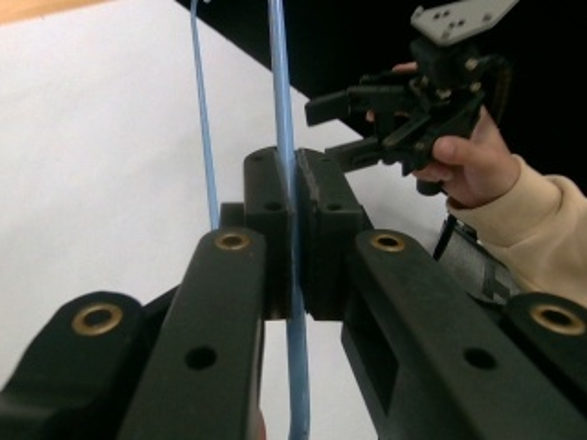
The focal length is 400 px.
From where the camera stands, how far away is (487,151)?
342 millimetres

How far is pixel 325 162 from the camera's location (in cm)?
11.2

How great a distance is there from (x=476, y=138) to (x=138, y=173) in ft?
0.959

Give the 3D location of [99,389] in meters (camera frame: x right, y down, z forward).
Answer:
(-0.025, 0.022, 0.049)

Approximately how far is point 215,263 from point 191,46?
51.0cm

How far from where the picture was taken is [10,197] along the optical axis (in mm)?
275

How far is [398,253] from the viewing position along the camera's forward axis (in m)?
0.078

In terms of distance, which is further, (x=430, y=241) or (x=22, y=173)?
(x=430, y=241)

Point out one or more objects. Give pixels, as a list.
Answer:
- blue wire (279, 90)

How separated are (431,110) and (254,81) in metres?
0.276

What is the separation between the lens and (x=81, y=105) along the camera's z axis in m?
0.362

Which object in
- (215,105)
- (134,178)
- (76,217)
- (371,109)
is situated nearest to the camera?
(76,217)

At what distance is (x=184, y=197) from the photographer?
0.350m

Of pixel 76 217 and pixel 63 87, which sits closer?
pixel 76 217

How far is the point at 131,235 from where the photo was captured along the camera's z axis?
0.994 ft

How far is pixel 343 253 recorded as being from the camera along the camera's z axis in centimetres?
8.9

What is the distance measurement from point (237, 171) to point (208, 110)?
0.303 ft

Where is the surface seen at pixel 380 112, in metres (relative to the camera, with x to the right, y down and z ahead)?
(0.077, -0.096, 0.363)
